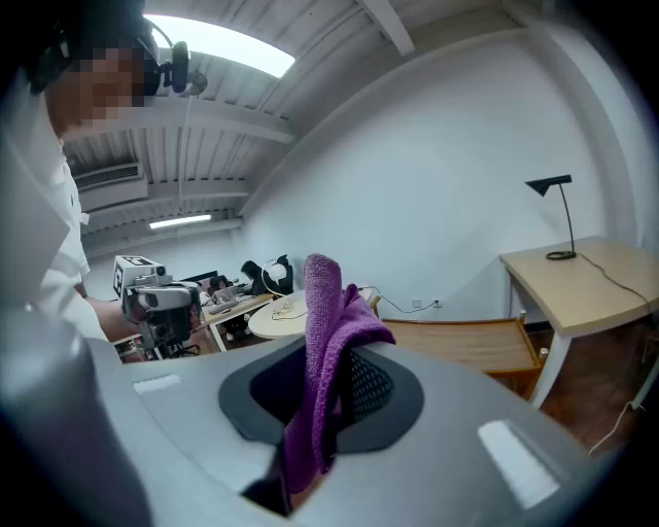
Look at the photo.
- please estimate depth for the cloth at pixel (x=327, y=308)
a. 0.10 meters
b. 0.17 meters
- a.
- Could you estimate how far point (x=230, y=210) is from the camera?
a. 2.26 meters
b. 4.88 meters
c. 7.18 meters
d. 3.32 meters
- d.
- Work out how far the shelf at pixel (x=464, y=346) is from the camera's viewpoint.
a. 0.38 meters
b. 0.77 meters
- a.
- Which is farther out, point (x=231, y=261) or point (x=292, y=240)?
a. point (x=231, y=261)
b. point (x=292, y=240)
- a.
- Estimate depth: point (x=420, y=277).
a. 1.72 meters
b. 1.23 meters
- b.
- Does the camera see point (x=241, y=301) at a greater distance than point (x=240, y=334)?
a. Yes
b. No
- b.
